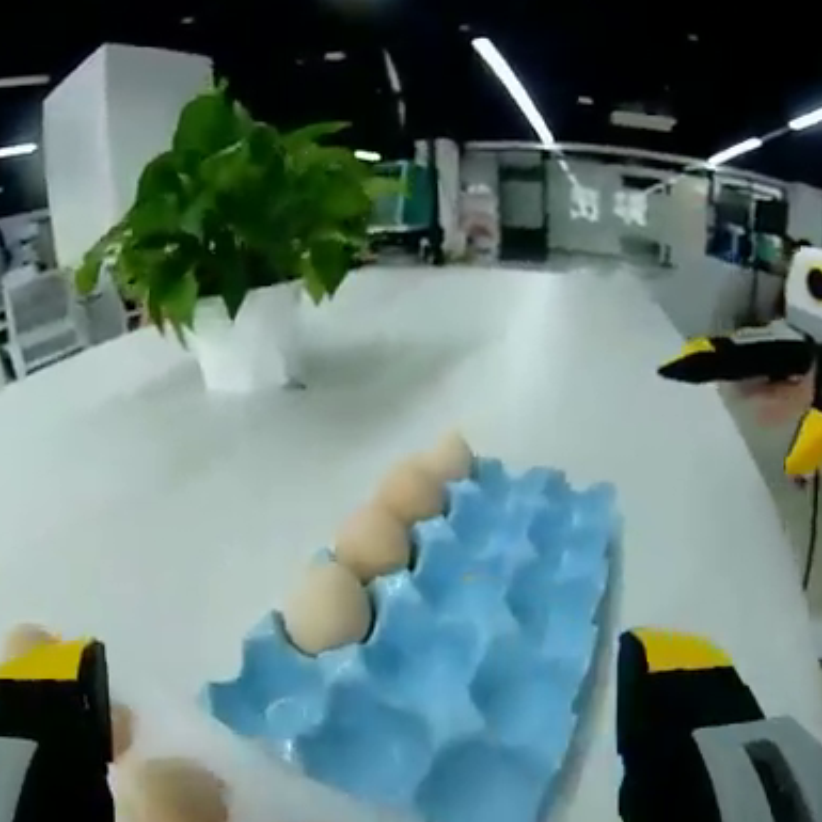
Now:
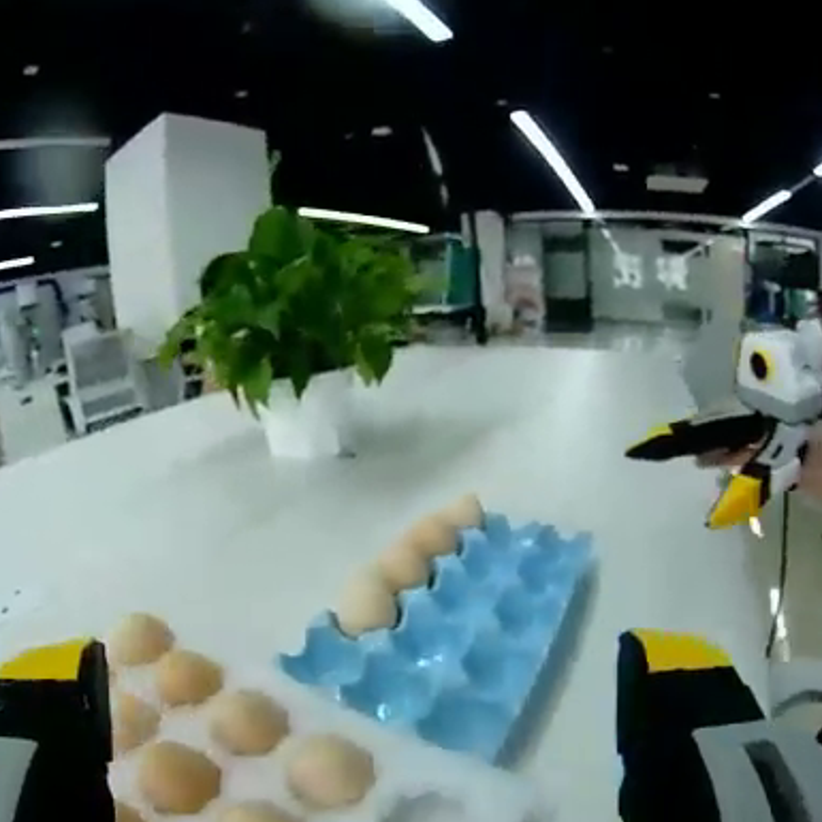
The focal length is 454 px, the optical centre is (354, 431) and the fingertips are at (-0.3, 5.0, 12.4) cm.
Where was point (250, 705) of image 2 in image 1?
[166, 790]
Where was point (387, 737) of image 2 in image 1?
out of view
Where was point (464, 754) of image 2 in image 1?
out of view
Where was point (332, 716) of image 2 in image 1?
[286, 795]
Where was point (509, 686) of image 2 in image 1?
[537, 724]
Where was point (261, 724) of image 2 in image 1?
[186, 812]
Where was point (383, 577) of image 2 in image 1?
[348, 560]
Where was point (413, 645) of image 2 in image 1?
[396, 661]
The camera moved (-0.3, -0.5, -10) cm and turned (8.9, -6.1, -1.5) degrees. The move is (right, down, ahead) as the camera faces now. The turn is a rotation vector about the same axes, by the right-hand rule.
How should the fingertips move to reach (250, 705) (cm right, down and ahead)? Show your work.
Same point in image 1: (166, 790)
Lens distortion: too large to triangulate
Estimated depth ≈ 19.3 cm
Right of the camera ≈ -5.2 cm
Down from the camera ≈ 13.7 cm
Offset = (right, down, depth) - fingertips = (-5.2, 13.7, 19.3) - (-0.3, 5.0, 12.4) = (-4.9, 8.7, 6.9) cm
Would closing now pinch that exact spot? no
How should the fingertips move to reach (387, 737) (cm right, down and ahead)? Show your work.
Same point in image 1: out of view, so can't triangulate
Estimated depth ≈ 18.7 cm
Right of the camera ≈ 1.6 cm
Down from the camera ≈ 15.1 cm
Offset = (right, down, depth) - fingertips = (1.6, 15.1, 18.7) - (-0.3, 5.0, 12.4) = (1.9, 10.1, 6.3) cm
Would closing now pinch that exact spot? no
